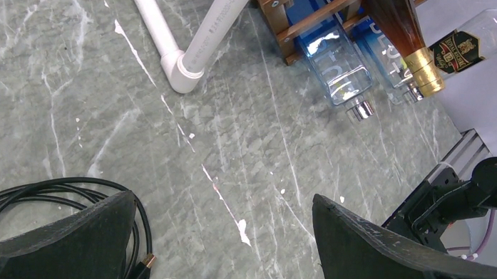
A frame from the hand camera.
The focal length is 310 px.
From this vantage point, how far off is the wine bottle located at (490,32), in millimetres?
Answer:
456 millimetres
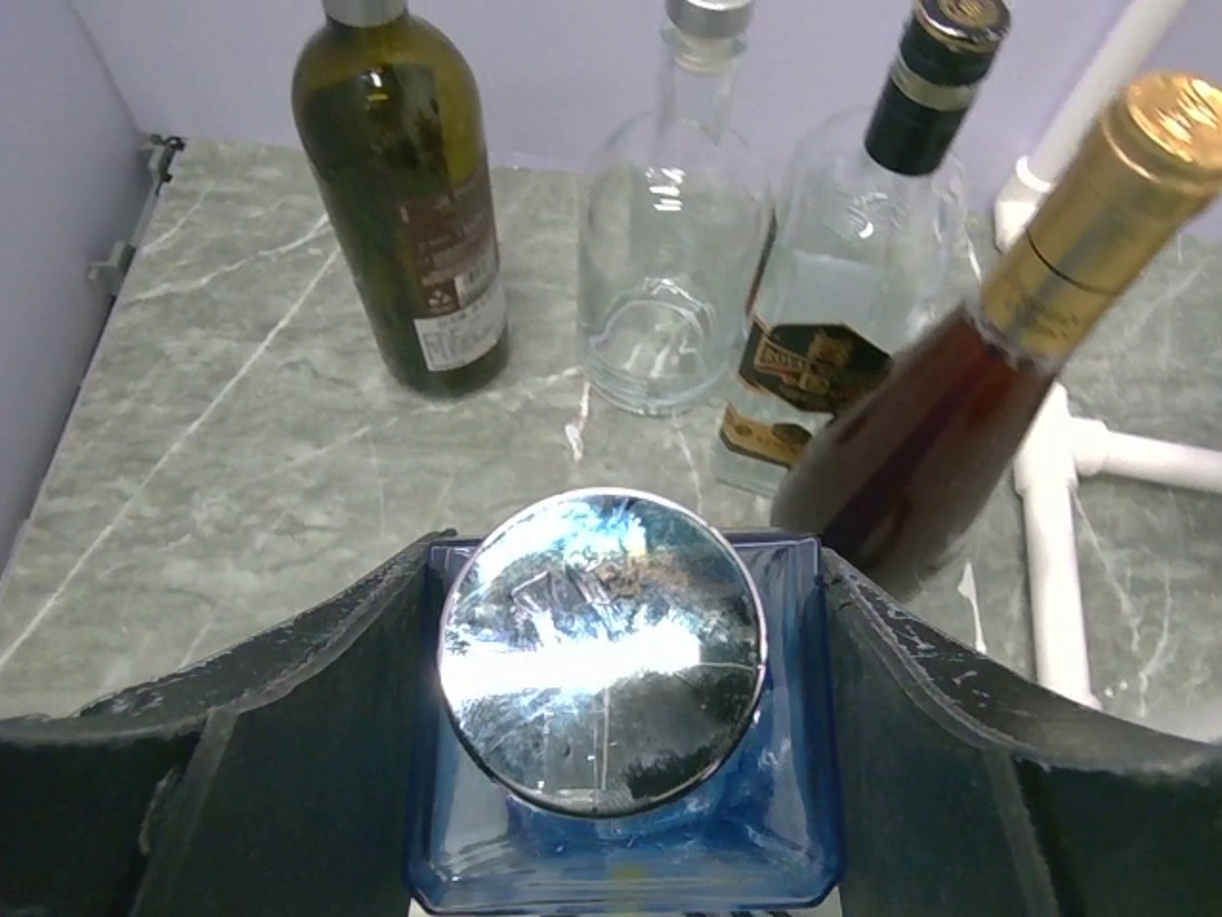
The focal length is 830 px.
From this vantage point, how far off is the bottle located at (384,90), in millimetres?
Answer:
309 millimetres
